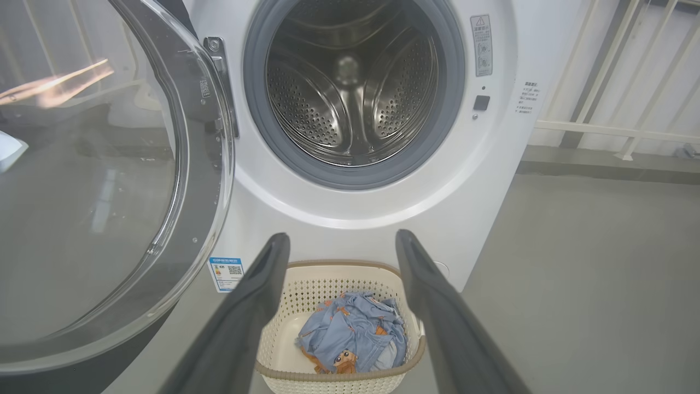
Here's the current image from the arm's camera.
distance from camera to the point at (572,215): 38.8 inches.
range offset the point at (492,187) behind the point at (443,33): 4.7 inches.
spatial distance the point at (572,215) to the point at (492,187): 30.4 inches.
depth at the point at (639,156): 52.0 inches.
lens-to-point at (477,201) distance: 19.4 inches.
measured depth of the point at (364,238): 20.7 inches.
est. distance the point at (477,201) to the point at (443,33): 11.2 inches.
